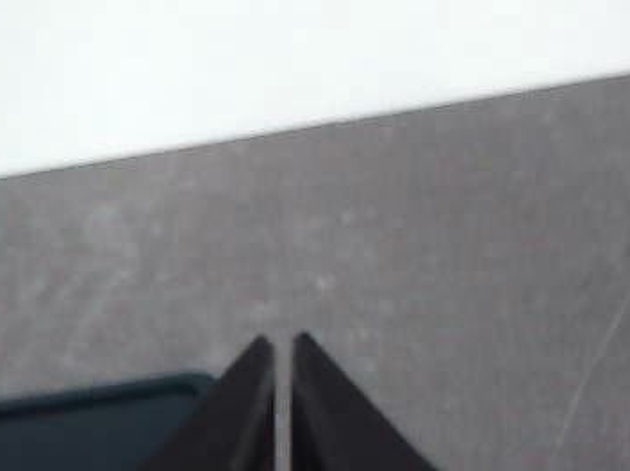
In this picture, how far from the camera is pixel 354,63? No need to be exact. Somewhere near 28 inches.
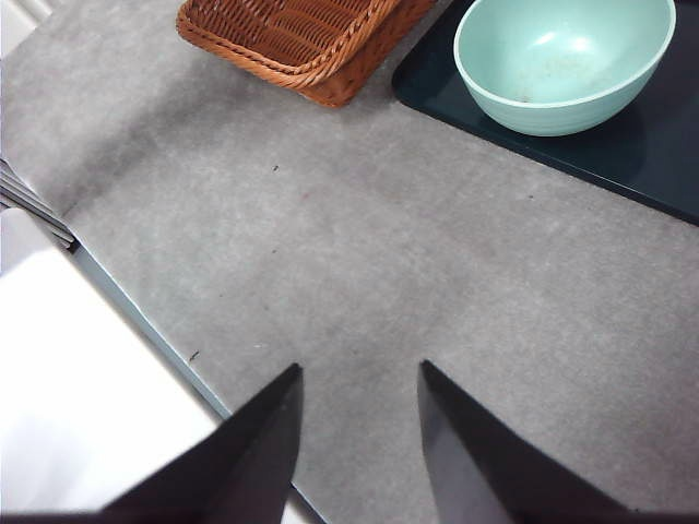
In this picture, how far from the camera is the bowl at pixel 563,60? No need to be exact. Somewhere near 13 inches.
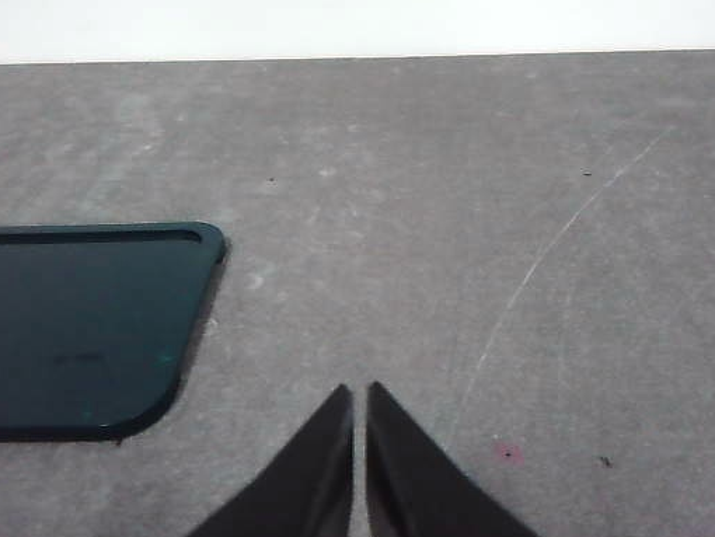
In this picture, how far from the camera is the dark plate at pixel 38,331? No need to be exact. Somewhere near 12 inches.
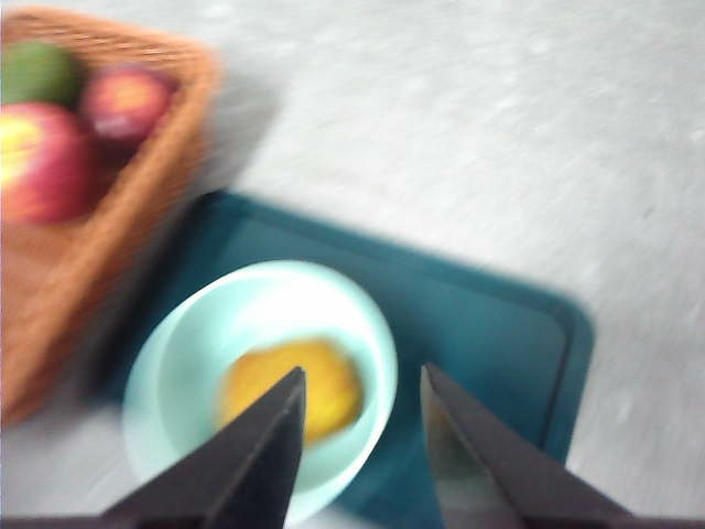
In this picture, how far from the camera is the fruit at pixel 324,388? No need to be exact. Somewhere near 10 inches.
